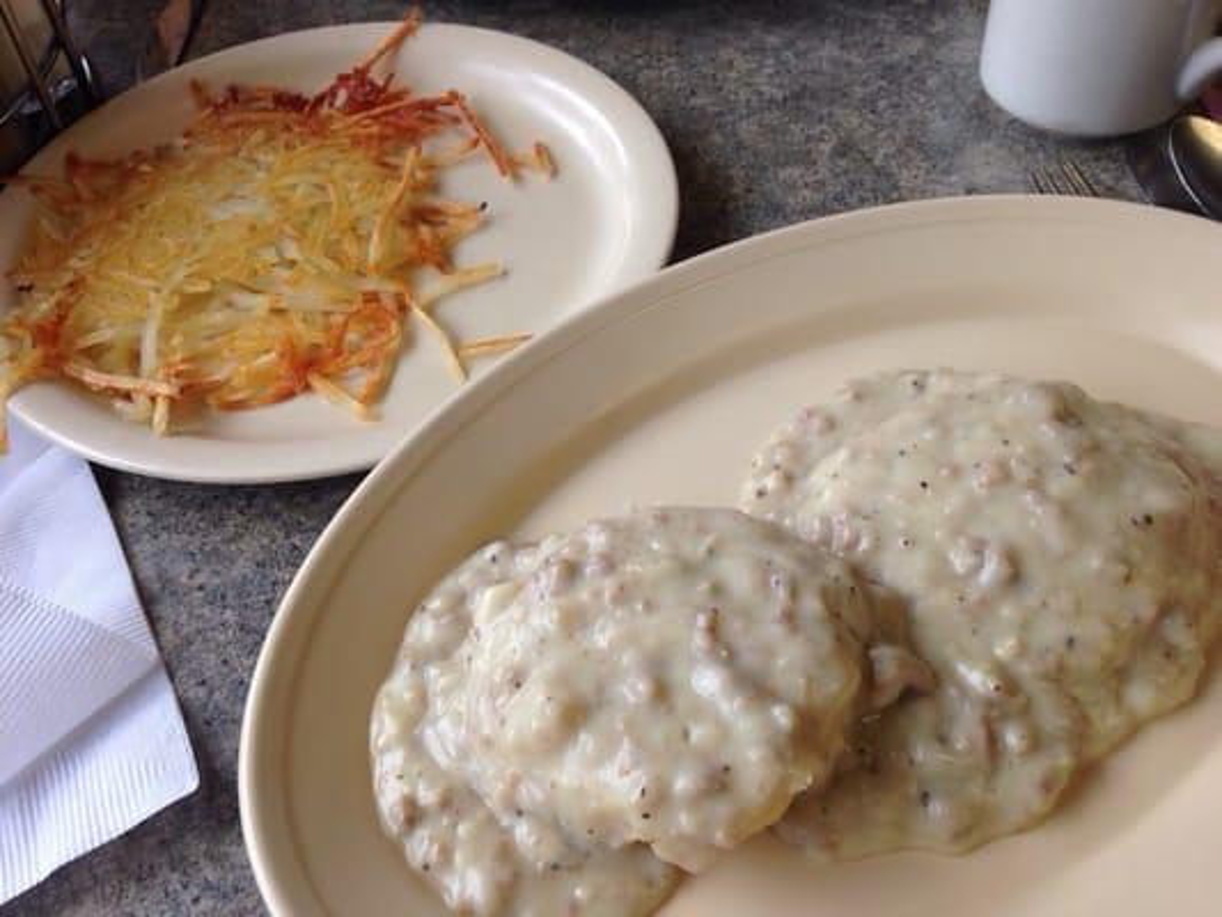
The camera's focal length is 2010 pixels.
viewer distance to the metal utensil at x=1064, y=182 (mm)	737
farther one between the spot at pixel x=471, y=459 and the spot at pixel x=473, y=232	spot at pixel x=473, y=232
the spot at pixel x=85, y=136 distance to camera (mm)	797
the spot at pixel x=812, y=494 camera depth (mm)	595
